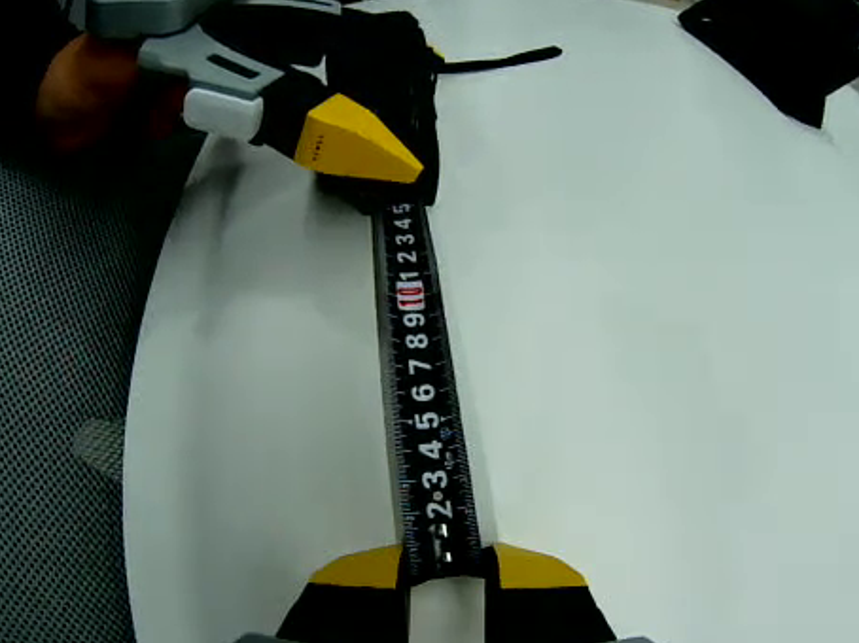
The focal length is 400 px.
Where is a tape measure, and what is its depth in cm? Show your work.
Pixel: (430, 462)
Edges: (384, 396), (455, 387)
Apparent size = √((455 - 384)² + (396 - 387)²) = 72 px
Real size ≈ 2.3 cm
Depth = focal length · real size / apparent size = 400 · 2.3 / 72 = 12.8 cm
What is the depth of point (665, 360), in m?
0.150
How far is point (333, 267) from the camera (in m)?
0.177
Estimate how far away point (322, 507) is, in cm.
13.5
